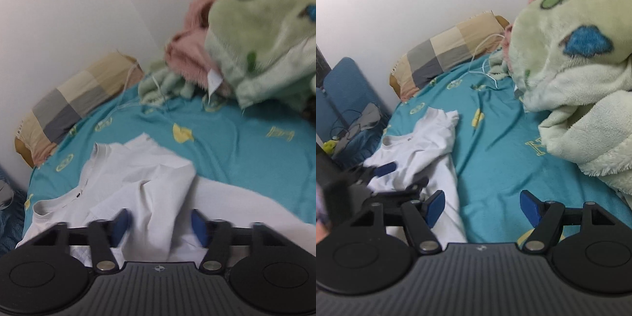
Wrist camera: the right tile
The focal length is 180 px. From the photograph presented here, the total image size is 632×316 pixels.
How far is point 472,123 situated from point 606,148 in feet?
1.137

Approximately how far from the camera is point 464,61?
32.68 inches

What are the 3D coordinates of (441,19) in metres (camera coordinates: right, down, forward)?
(-0.223, -0.882, 0.894)

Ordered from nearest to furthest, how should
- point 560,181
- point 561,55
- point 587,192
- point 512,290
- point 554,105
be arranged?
1. point 512,290
2. point 561,55
3. point 554,105
4. point 587,192
5. point 560,181

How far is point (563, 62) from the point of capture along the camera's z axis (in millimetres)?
166

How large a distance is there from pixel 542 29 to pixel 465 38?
0.762m

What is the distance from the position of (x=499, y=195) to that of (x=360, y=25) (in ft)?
4.615

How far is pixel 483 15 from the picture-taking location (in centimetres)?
82.3

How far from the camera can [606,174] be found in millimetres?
140

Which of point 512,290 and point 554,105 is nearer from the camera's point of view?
point 512,290

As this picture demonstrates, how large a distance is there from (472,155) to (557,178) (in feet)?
0.562

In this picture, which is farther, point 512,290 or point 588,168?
point 588,168

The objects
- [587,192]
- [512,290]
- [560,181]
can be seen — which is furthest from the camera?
[560,181]

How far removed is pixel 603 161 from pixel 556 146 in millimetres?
56

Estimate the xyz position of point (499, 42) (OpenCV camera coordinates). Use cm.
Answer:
(12.9, -60.7, 80.4)

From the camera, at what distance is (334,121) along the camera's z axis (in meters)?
1.111

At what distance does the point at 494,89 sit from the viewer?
1.829 ft

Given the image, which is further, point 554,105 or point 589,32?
point 554,105

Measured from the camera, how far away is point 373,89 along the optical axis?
3.818ft

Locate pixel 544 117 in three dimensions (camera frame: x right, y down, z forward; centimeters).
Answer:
(15.9, -9.1, 38.2)

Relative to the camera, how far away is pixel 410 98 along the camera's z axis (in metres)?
0.861

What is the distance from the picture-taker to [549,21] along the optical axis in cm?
19.6

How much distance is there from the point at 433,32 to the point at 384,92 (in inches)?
22.53
